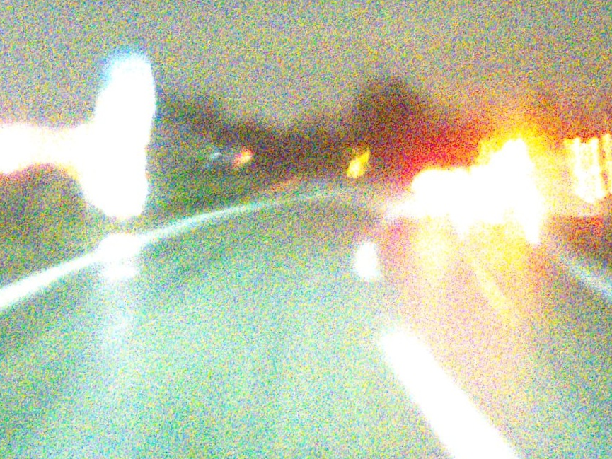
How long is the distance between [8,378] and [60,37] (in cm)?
2058

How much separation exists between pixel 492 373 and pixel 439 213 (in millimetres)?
16179

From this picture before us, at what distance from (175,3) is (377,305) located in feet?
46.3

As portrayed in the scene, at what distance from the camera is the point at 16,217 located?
24785mm

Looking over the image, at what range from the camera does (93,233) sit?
20.9 meters

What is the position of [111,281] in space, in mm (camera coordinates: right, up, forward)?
(-4285, -1099, 25244)

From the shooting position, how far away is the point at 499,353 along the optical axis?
31.5ft

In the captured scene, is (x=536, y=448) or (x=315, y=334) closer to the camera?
(x=536, y=448)

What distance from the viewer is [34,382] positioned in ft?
25.8

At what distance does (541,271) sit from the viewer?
57.5 feet

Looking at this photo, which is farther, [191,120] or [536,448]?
[191,120]

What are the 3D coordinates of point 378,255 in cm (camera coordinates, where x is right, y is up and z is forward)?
(120, -41, 1901)

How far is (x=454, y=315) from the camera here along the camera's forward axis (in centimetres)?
1199

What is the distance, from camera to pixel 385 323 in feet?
36.8

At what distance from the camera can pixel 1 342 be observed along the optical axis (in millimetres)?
9370

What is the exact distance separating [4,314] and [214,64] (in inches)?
697

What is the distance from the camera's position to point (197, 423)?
6.80m

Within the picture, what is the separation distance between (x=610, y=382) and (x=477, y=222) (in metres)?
16.2

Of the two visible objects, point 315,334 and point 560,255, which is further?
point 560,255

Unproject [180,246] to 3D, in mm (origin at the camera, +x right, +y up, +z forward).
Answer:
(-2791, -356, 25558)

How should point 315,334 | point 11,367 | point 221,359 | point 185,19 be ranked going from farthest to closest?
point 185,19 → point 315,334 → point 221,359 → point 11,367

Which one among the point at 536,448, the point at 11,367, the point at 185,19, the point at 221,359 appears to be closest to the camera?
the point at 536,448

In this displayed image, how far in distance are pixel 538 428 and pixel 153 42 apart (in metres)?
22.3
